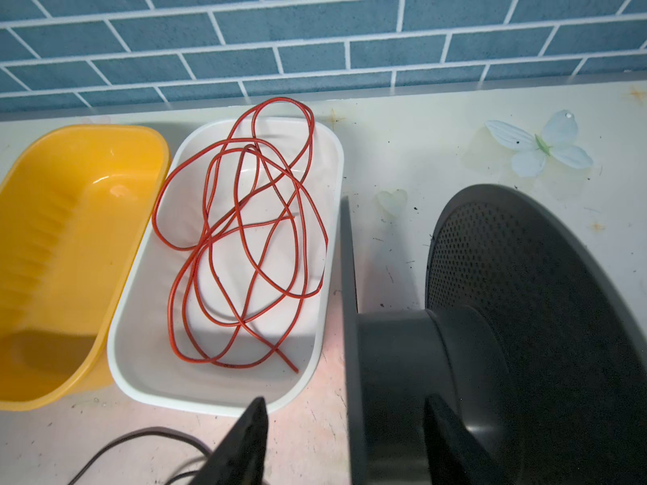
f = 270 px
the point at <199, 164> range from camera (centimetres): 30
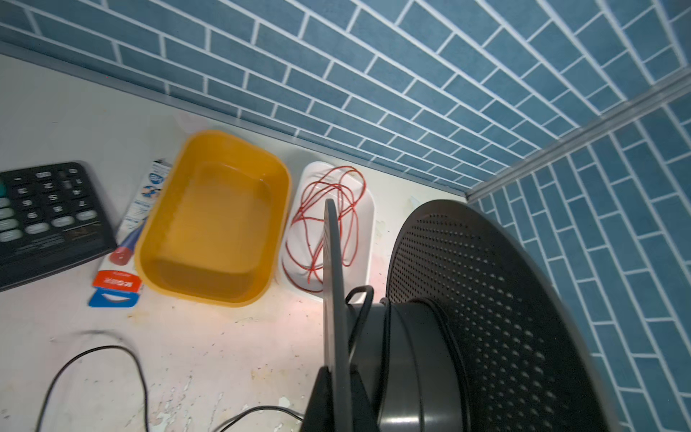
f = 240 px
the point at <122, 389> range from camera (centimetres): 29
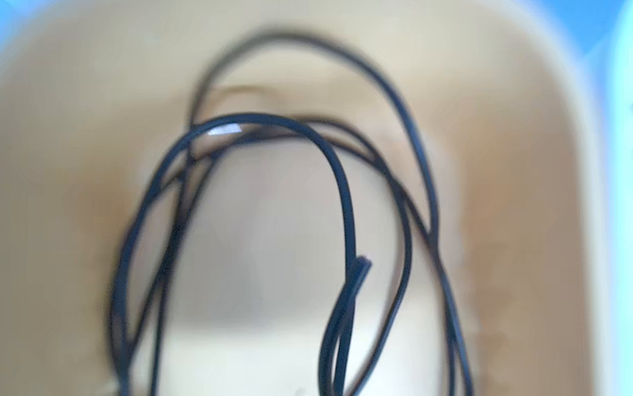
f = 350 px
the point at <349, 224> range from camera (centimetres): 15
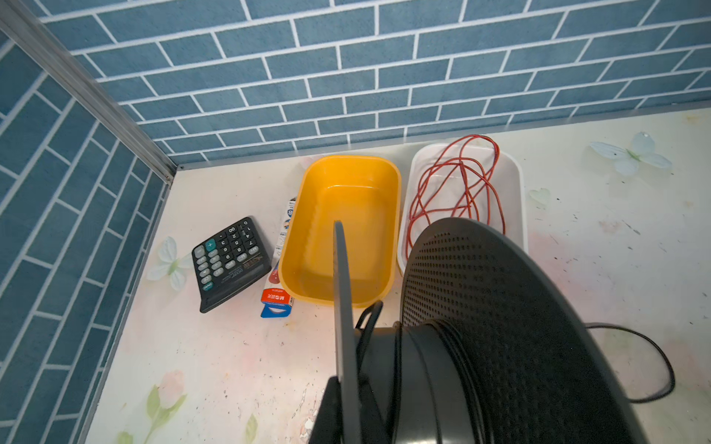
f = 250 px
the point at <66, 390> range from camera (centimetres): 38
